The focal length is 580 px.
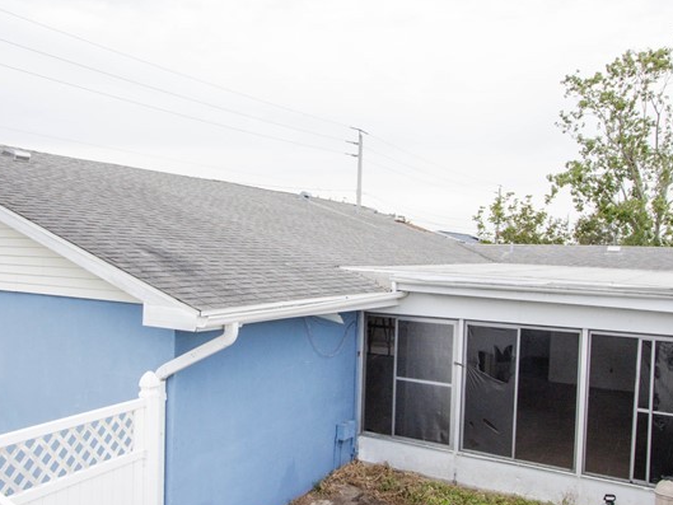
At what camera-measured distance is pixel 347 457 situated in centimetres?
828

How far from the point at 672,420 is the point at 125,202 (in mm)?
7616

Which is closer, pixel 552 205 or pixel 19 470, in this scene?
pixel 19 470

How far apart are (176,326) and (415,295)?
412cm

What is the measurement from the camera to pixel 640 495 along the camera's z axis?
22.9ft

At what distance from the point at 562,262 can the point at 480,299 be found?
1570cm

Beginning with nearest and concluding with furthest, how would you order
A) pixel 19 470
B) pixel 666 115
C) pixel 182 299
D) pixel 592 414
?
1. pixel 19 470
2. pixel 182 299
3. pixel 592 414
4. pixel 666 115

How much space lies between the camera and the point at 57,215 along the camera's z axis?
6294 millimetres

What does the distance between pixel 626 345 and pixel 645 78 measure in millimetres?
26588

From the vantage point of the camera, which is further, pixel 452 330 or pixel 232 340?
pixel 452 330

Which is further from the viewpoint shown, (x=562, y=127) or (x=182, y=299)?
(x=562, y=127)

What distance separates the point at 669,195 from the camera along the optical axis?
2909cm

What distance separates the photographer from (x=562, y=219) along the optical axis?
109 ft

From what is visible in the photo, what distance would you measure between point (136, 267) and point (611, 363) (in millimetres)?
5599

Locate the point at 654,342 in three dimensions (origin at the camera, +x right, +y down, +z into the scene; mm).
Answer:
(3656, 1078, 7047)

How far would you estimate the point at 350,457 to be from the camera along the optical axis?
834 cm

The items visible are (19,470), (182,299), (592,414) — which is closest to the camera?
(19,470)

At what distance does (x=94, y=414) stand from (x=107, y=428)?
24 cm

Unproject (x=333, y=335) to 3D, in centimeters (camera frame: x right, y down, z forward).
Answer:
(-6, 114, 788)

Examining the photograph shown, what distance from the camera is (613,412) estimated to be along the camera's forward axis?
283 inches

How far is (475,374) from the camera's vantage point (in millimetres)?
7834

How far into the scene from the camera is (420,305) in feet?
26.8

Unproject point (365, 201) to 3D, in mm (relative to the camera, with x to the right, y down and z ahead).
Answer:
(1485, -2692, 32783)
